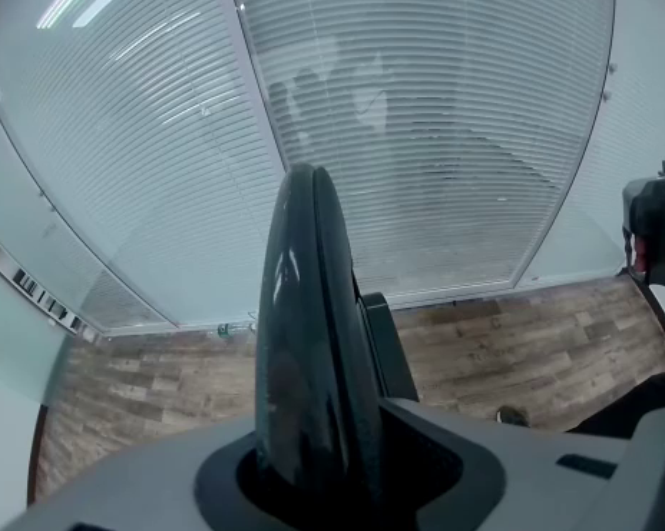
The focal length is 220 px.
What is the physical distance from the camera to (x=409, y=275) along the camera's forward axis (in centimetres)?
105.7

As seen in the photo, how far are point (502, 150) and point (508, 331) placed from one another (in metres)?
0.932

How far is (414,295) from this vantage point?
45.48 inches

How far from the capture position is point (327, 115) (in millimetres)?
570

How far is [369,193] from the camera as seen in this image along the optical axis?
75.0 cm

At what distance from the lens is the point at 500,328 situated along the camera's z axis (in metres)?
0.972

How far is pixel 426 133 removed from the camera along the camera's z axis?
0.592 meters

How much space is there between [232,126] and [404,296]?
1088 mm

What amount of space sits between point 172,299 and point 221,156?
39.78 inches

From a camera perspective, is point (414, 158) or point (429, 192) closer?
point (414, 158)

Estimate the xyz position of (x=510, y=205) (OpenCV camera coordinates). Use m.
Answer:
(0.736, -0.277, 0.740)

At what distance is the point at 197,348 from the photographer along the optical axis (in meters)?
1.331

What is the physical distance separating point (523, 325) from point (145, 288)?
2258mm

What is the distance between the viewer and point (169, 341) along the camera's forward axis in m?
1.428

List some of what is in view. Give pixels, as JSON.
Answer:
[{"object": "curved backrest", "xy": [307, 302]}]

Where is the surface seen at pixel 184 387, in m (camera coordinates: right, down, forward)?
(-1.002, 0.770, 1.150)

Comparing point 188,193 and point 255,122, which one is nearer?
point 255,122

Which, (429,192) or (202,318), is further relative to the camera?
(202,318)
